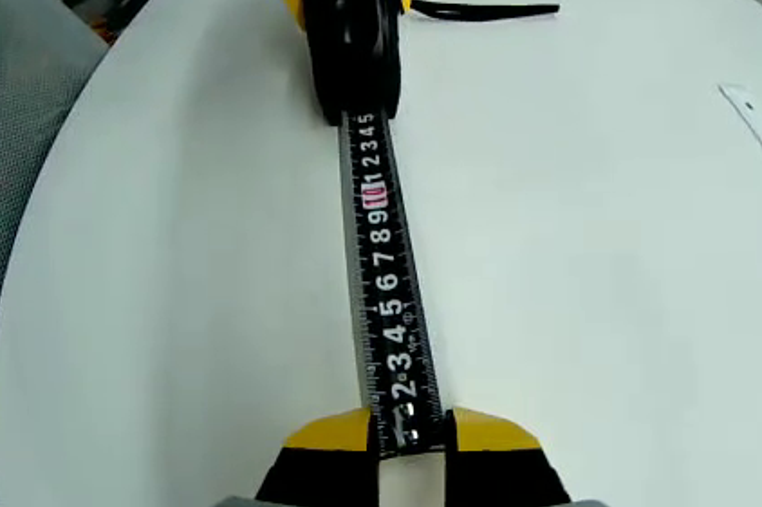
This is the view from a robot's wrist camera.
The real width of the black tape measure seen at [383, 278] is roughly 24 mm.
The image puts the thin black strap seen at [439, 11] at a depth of 252 mm.
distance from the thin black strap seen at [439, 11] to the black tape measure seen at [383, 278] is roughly 217 mm
